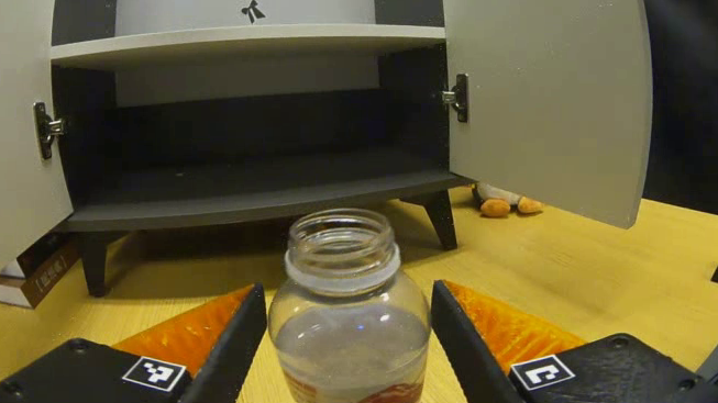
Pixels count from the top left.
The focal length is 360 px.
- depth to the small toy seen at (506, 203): 55.3 centimeters
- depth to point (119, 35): 42.7 centimeters
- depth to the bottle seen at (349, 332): 12.0 centimeters
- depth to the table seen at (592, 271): 37.4 centimeters
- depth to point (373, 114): 61.6 centimeters
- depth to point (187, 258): 45.7 centimeters
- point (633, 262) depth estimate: 36.5 centimeters
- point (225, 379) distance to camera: 9.9 centimeters
